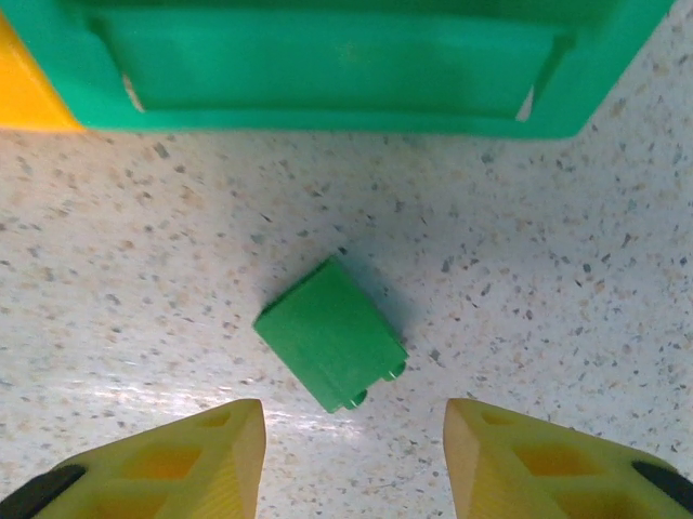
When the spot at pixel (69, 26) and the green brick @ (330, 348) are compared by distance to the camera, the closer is the spot at pixel (69, 26).
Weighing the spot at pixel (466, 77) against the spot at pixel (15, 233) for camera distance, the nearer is the spot at pixel (466, 77).
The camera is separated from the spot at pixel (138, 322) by 14.2 centimetres.
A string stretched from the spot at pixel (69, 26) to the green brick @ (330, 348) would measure 9.9 centimetres.
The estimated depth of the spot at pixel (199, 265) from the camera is 13.9 centimetres.
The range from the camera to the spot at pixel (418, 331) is 14.5 centimetres.
